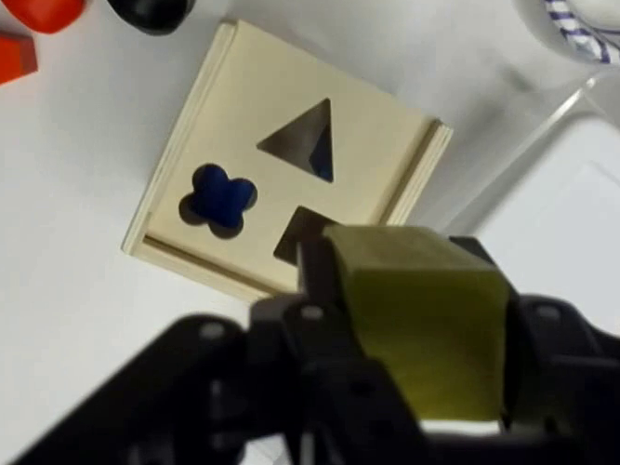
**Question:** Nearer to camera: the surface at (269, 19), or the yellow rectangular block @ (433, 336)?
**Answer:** The yellow rectangular block @ (433, 336) is the nearer one.

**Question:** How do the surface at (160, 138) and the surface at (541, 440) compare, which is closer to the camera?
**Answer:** The surface at (541, 440) is closer.

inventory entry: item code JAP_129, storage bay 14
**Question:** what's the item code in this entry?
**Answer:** the item code is JAP_129.

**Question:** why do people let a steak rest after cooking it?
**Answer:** resting helps the meat hold on to its juices when you cut it.

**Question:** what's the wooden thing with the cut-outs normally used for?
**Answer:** it's a toy for sorting shapes by pushing matching pieces through the holes.

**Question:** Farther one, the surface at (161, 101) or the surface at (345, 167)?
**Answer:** I think the surface at (161, 101).

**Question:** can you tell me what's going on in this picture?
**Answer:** a black gripper is holding a yellowish block near a wooden shape sorter on a white surface, with a few other items around the edges.

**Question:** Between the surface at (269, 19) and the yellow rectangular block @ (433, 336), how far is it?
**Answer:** That's roughly 38.9 centimeters.

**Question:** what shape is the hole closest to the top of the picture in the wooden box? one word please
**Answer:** triangle

